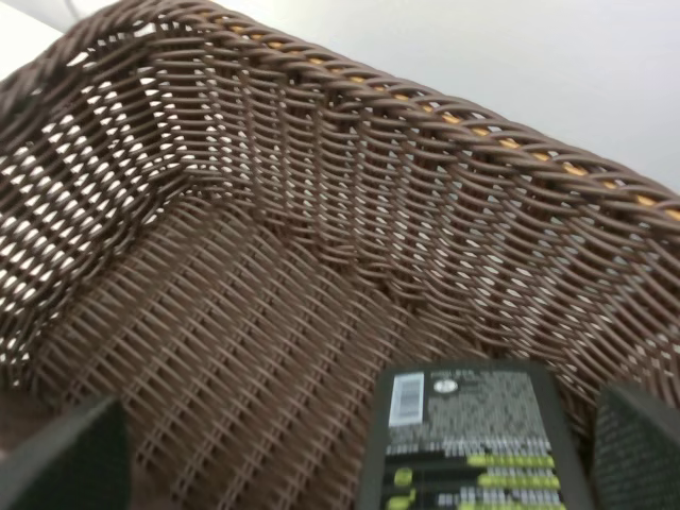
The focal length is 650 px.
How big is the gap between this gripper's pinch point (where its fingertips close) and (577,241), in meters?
0.146

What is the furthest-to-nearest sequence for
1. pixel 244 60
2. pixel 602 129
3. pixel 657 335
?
pixel 602 129
pixel 244 60
pixel 657 335

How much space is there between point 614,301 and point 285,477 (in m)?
0.147

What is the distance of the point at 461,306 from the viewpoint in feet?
0.970

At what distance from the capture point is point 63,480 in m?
0.096

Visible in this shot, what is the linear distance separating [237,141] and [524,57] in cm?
14.6

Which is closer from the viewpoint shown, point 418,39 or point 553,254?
point 553,254

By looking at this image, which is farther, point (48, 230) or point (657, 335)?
point (48, 230)

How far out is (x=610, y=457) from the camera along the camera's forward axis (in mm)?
113

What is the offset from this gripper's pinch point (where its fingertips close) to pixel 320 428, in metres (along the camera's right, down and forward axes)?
(-0.012, 0.044, 0.158)

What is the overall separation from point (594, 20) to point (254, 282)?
0.194 metres

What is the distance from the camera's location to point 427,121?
0.774ft

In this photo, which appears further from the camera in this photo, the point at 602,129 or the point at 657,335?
the point at 602,129

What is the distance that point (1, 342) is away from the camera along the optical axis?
0.287 m

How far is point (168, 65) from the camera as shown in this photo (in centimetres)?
29.1

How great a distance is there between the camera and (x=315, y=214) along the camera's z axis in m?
0.307

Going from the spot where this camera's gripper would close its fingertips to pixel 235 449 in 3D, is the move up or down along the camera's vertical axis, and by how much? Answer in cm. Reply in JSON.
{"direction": "down", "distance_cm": 5.2}

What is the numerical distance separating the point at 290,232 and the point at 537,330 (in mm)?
126

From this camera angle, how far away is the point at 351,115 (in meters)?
0.255

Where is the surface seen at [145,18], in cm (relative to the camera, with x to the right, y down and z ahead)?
(-8.5, -10.2, 28.1)

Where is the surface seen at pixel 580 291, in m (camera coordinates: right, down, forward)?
(0.090, 0.013, 0.247)

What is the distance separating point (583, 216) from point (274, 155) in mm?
140

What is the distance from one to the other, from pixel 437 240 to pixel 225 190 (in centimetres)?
12.0

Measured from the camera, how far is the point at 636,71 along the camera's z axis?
0.968ft

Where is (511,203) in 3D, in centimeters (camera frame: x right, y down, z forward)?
(6.2, -2.0, 24.0)

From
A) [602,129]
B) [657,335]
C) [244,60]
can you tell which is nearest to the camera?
[657,335]

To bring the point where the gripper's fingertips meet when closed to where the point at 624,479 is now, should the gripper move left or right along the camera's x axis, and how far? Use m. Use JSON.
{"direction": "right", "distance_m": 0.044}
